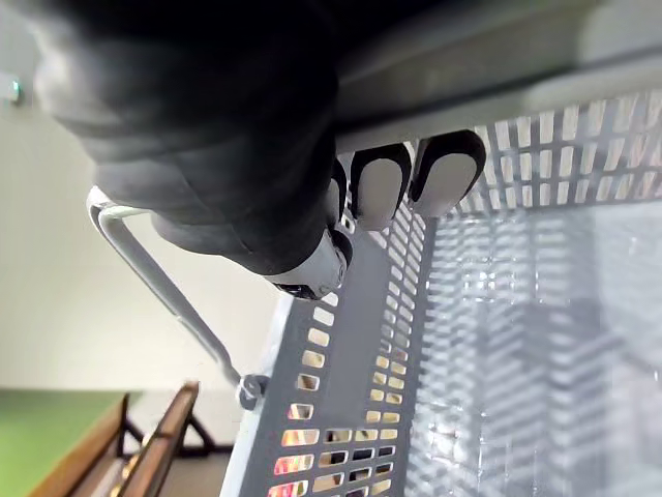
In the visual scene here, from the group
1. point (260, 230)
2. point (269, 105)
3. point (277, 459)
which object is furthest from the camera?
point (277, 459)

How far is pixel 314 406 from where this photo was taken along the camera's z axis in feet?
0.629

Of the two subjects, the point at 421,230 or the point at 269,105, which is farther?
the point at 421,230

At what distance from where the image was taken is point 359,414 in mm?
229

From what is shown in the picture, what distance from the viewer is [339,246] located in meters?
0.112

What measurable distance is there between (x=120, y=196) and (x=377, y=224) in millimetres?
81

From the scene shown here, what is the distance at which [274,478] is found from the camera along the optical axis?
163 mm

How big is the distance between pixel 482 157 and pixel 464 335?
0.233m

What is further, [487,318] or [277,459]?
[487,318]

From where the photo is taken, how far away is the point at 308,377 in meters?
0.189

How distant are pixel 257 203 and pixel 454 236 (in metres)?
0.292

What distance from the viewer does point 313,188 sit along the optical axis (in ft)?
0.224

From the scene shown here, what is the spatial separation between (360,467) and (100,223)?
0.723ft

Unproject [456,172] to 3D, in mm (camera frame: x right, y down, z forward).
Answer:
(39, -25, 91)

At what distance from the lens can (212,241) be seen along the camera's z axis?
71 millimetres

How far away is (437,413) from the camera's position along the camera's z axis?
27.0 centimetres

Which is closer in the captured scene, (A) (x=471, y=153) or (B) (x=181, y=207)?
(B) (x=181, y=207)

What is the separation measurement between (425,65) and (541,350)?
27.6 centimetres

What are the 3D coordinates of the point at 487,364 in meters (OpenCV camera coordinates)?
(0.142, 0.091, 0.268)

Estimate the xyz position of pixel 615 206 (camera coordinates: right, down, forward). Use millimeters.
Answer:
(235, -42, 248)

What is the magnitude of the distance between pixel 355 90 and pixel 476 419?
0.923 feet

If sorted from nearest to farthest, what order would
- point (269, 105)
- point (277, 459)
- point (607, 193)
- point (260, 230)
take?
1. point (269, 105)
2. point (260, 230)
3. point (277, 459)
4. point (607, 193)

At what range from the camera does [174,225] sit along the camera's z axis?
68mm
